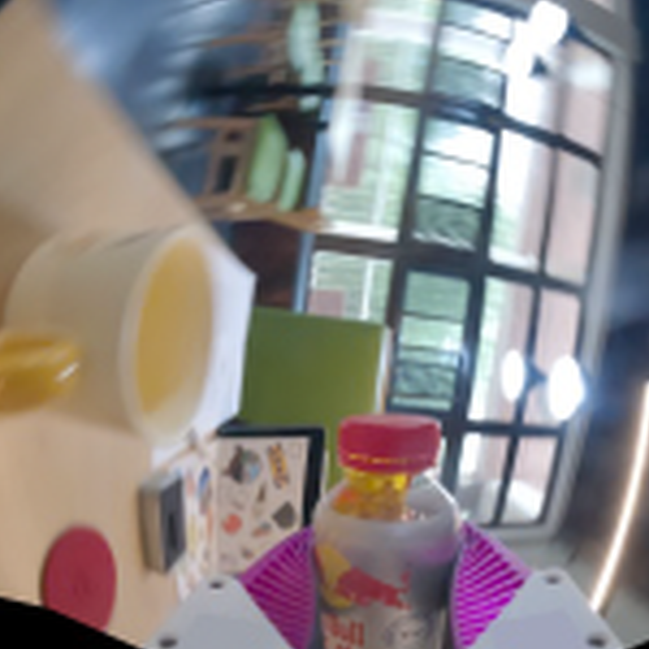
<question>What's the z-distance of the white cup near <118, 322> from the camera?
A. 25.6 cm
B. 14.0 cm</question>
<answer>B</answer>
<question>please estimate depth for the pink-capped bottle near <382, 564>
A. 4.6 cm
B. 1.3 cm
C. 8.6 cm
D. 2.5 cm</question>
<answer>C</answer>
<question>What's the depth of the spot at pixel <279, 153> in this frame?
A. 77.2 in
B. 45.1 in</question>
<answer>A</answer>
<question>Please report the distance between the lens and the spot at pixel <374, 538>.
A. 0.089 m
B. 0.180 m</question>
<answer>A</answer>
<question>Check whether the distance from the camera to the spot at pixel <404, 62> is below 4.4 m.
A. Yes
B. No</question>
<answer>A</answer>
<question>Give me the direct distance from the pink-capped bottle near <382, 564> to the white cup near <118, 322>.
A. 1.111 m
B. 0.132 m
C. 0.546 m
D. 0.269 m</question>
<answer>B</answer>
